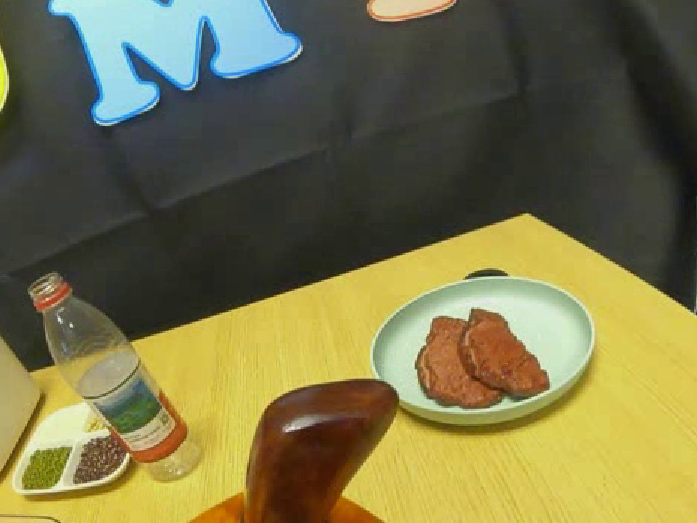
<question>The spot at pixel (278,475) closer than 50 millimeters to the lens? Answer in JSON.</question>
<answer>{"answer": false}</answer>
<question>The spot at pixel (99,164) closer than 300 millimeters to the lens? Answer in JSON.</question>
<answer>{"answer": false}</answer>
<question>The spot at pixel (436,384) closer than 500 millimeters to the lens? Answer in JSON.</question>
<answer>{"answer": true}</answer>
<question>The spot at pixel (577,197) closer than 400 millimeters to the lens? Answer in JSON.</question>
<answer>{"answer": false}</answer>
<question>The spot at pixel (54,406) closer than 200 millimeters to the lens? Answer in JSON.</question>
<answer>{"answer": false}</answer>
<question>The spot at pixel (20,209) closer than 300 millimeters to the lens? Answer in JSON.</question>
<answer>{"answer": false}</answer>
